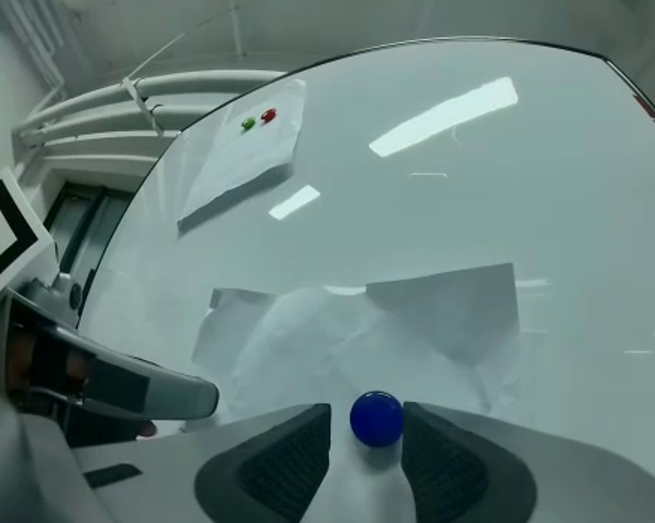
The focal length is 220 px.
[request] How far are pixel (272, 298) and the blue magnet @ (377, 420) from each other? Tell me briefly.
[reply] Roughly 4.5 inches in a straight line.
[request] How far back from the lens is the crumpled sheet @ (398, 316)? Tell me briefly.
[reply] It's 4.8 inches away.
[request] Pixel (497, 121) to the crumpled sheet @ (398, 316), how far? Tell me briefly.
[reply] approx 8.1 inches
